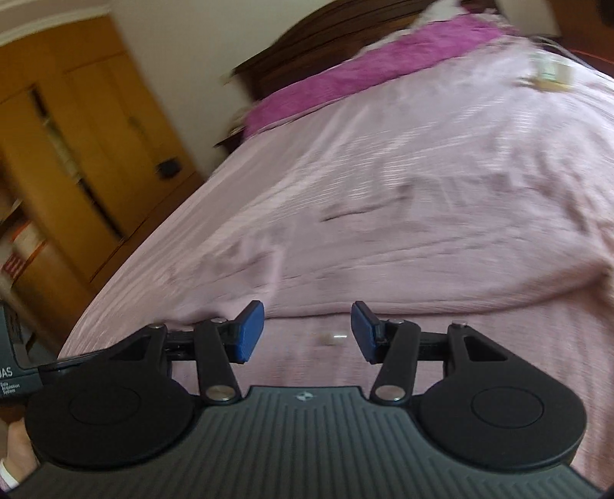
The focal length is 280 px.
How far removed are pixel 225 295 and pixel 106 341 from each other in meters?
0.314

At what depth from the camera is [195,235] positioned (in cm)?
65.6

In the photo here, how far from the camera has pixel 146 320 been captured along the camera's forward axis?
0.412 meters

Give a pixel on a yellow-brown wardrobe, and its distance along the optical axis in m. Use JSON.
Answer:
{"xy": [84, 146], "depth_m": 1.639}

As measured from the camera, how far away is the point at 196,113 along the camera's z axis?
2389 mm

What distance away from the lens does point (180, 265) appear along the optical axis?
1.756 feet

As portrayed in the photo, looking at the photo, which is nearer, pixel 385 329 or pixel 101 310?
pixel 385 329

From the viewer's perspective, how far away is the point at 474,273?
209 millimetres

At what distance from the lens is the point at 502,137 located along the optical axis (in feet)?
1.163

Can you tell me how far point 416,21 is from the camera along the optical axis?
4.666 feet

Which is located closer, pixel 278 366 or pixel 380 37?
pixel 278 366

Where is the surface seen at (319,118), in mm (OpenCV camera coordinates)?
(55, -540, 1192)

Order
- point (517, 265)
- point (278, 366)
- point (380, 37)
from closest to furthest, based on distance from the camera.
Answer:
point (517, 265), point (278, 366), point (380, 37)

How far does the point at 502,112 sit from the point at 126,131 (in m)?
2.621

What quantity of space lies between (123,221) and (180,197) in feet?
2.204

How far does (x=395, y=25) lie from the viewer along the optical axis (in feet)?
4.947

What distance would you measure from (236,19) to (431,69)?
1.645m

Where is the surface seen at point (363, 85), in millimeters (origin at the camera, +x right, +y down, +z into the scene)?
(293, -802, 1313)
